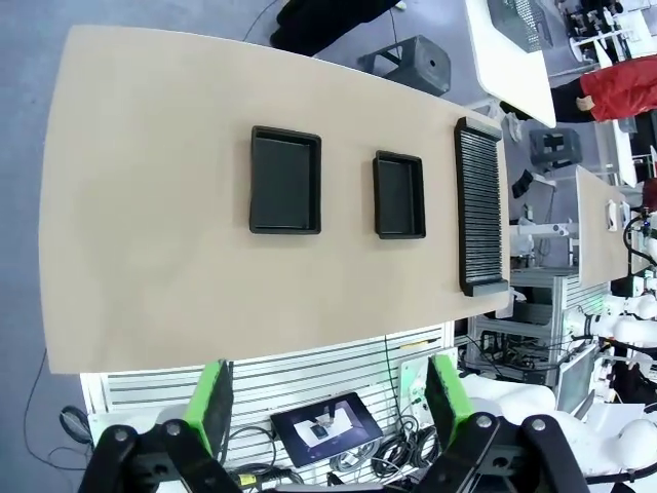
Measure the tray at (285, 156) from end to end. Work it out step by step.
Real span ≈ 19.0 cm
Edges: (285, 129), (285, 233)
Span in the image = 233 - 129 = 104 px
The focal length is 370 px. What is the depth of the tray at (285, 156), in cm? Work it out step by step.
Depth = focal length * real span / span in the image = 370 * 19.0 / 104 = 67.6 cm
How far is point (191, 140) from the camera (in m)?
0.583
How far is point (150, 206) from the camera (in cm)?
55.1
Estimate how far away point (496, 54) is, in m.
1.098
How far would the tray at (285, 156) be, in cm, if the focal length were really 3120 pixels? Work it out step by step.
Depth = focal length * real span / span in the image = 3120 * 19.0 / 104 = 570.0 cm
